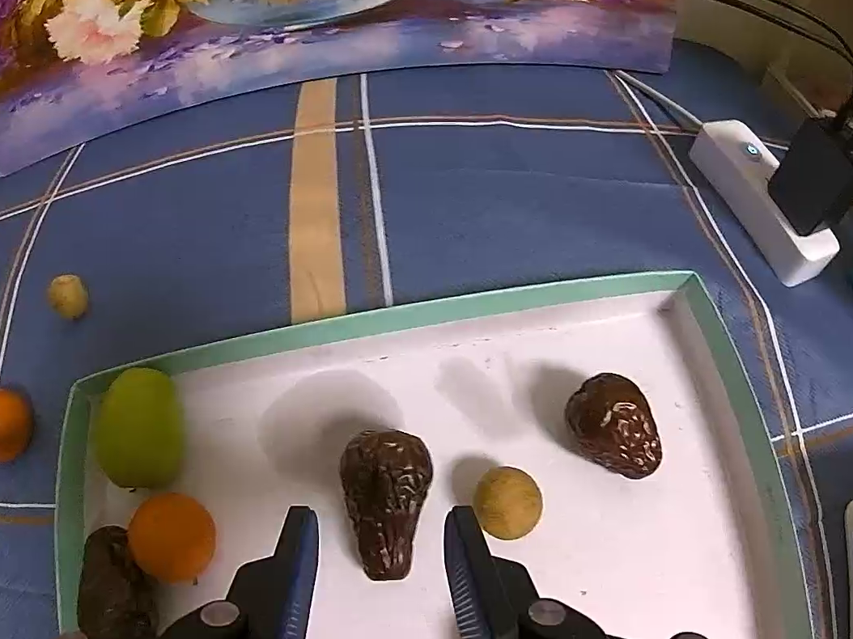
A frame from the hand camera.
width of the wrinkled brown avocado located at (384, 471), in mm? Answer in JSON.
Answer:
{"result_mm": 26}
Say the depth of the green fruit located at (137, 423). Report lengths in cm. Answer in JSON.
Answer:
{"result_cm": 17.5}
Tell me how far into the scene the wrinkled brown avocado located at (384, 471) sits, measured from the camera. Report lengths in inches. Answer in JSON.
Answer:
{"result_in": 6.5}
